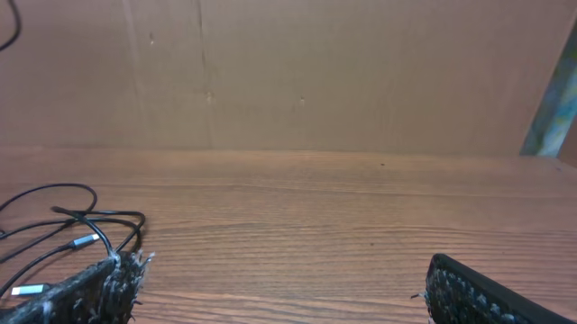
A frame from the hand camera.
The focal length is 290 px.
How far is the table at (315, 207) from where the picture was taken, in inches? 17.7 inches
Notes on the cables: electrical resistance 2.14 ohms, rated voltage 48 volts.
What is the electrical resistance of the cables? 2.14 ohms
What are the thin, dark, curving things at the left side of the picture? black cables
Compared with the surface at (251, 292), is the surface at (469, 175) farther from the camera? Yep
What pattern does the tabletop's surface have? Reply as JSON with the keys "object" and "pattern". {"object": "tabletop", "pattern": "wood grain"}
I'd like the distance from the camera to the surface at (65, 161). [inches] 23.0 inches
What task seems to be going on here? No clear task can be seen; the gripper is just over a mostly empty table.
